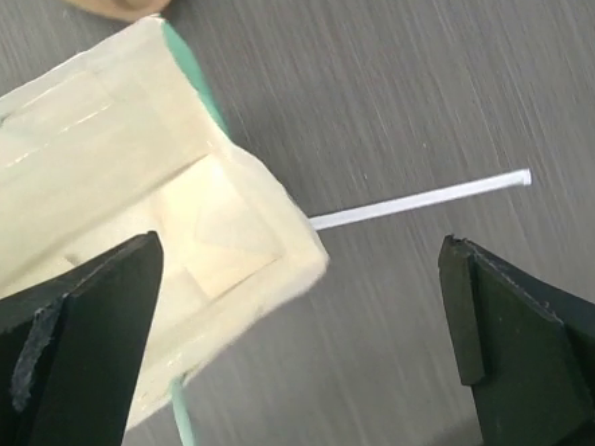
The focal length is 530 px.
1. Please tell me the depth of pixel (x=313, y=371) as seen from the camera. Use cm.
Approximately 47.8 centimetres
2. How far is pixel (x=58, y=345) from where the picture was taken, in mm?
Approximately 93 millimetres
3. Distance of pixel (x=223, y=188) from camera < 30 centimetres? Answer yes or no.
No
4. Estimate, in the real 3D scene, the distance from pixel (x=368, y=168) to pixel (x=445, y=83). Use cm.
Approximately 11.0 centimetres
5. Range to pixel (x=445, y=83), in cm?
Approximately 48.3 centimetres
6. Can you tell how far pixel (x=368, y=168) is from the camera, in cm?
Approximately 47.6 centimetres
